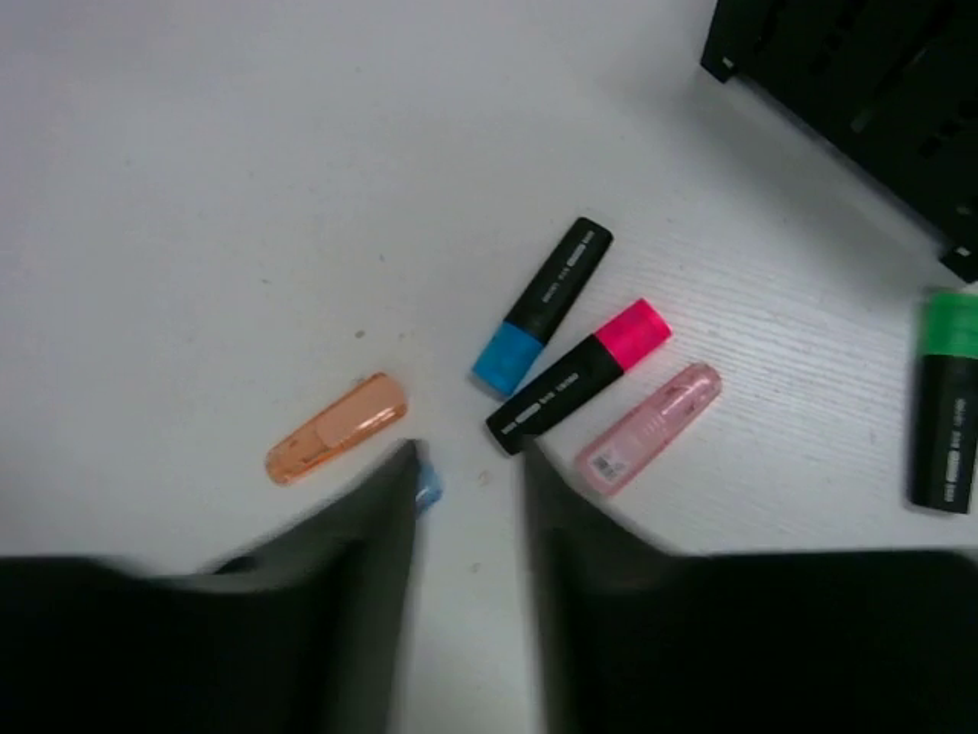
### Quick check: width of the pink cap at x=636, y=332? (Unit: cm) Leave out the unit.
3.1

